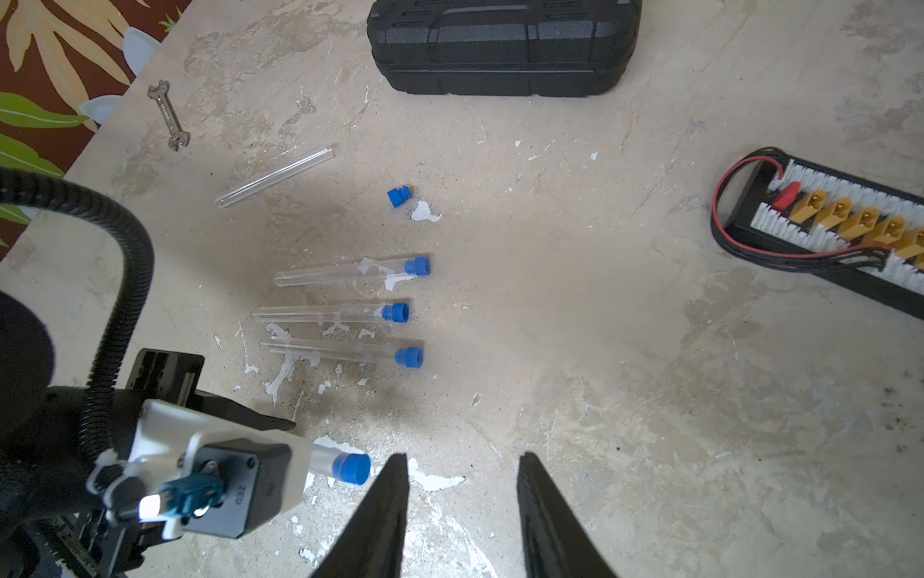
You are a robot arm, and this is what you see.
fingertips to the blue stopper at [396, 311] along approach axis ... 17.6 centimetres
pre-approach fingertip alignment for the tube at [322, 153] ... left: 15.7 centimetres, then up: 5.2 centimetres
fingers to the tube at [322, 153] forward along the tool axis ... 32.3 centimetres
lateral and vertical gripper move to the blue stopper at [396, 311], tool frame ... left: 5.6 centimetres, then down: 5.3 centimetres
